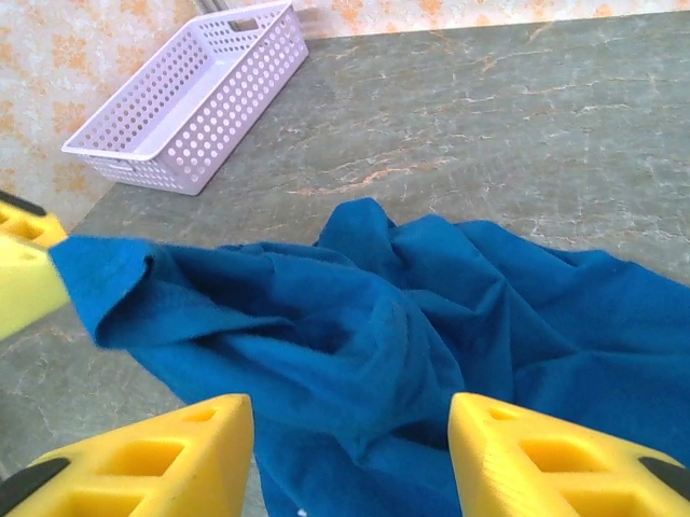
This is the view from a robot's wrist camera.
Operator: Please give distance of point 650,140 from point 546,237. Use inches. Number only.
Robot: 5.0
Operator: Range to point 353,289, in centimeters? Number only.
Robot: 18.2
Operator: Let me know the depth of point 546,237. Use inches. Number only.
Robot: 13.2
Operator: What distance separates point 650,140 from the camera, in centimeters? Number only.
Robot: 35.0
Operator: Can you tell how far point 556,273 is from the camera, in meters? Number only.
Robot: 0.283
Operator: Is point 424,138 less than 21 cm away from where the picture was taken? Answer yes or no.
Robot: No
